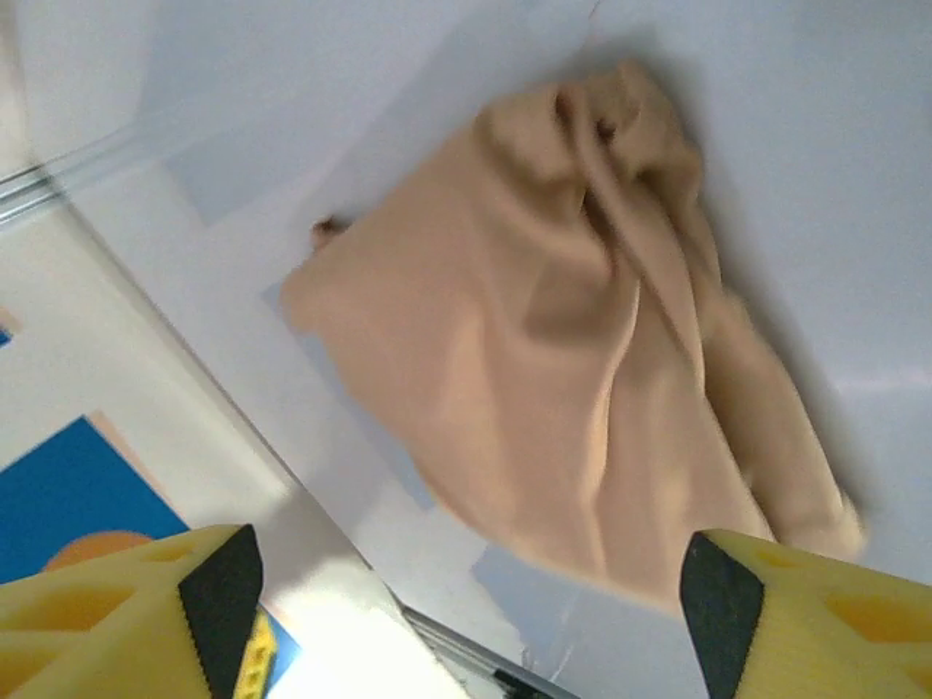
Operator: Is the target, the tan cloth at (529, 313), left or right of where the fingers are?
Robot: Right.
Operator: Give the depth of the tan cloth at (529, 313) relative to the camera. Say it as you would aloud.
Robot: Seven inches.
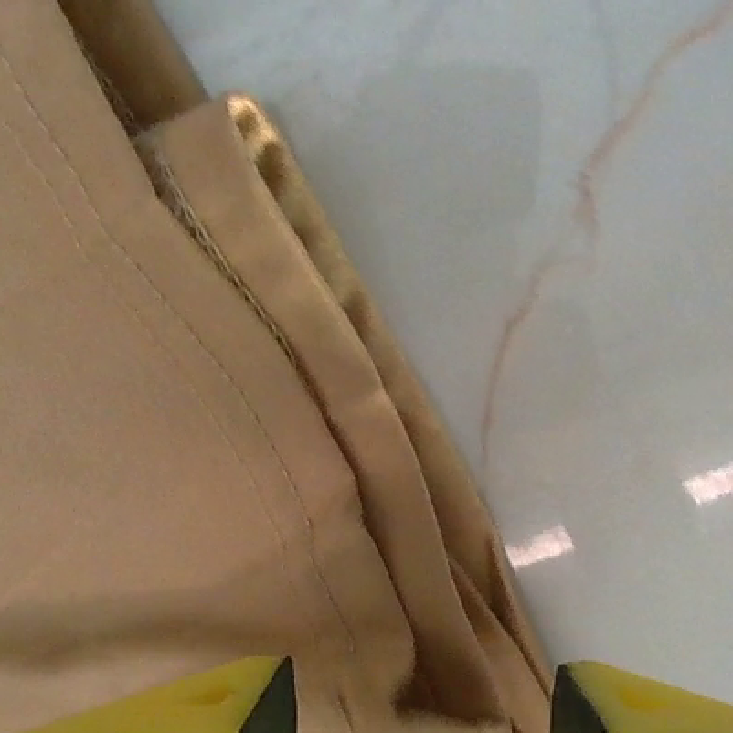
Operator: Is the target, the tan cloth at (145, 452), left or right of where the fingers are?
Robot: Left.
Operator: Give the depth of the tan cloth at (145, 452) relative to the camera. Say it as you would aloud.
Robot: Five inches.
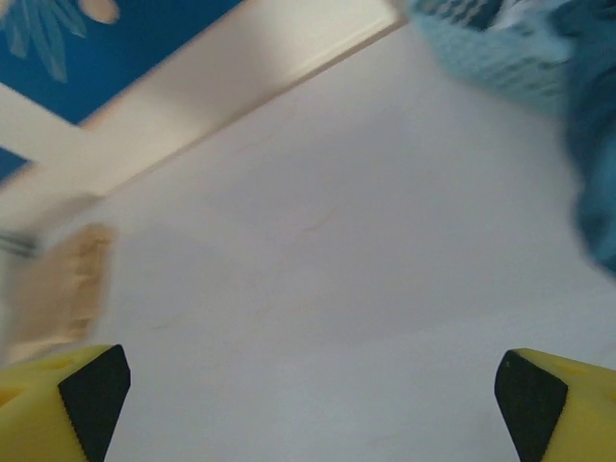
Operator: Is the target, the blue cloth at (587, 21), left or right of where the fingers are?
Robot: Right.
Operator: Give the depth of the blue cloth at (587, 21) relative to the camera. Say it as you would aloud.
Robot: Ten inches.
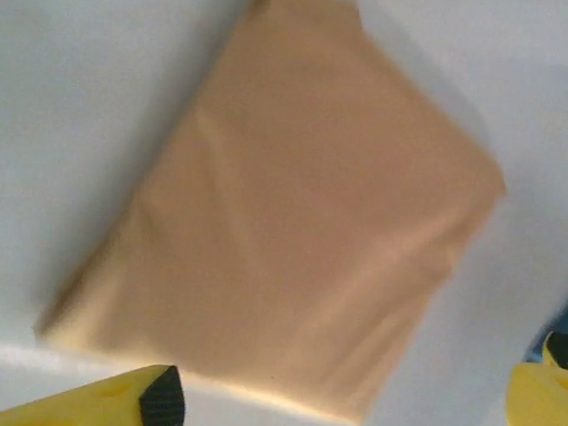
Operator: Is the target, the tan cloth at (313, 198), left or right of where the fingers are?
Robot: Left.
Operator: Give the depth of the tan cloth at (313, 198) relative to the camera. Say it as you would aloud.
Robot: Nine inches.
